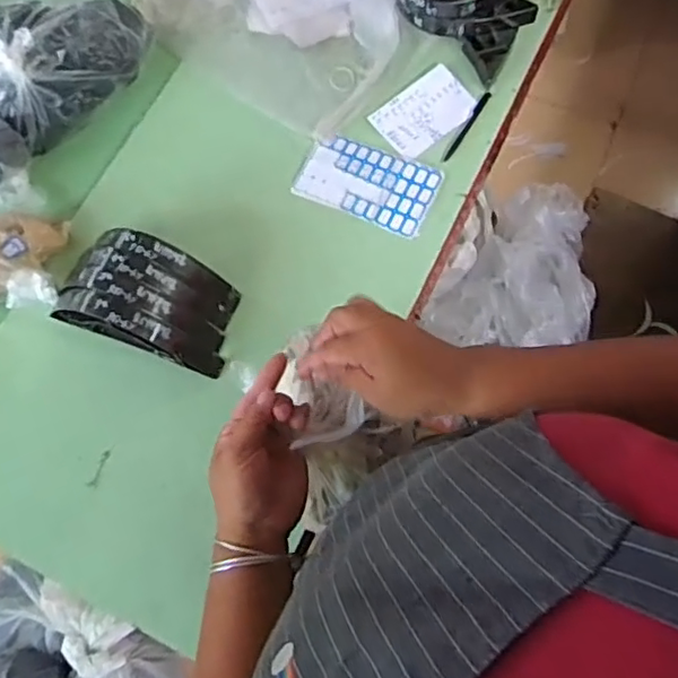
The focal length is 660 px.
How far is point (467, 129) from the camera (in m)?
1.042
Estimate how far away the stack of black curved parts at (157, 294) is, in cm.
91.2
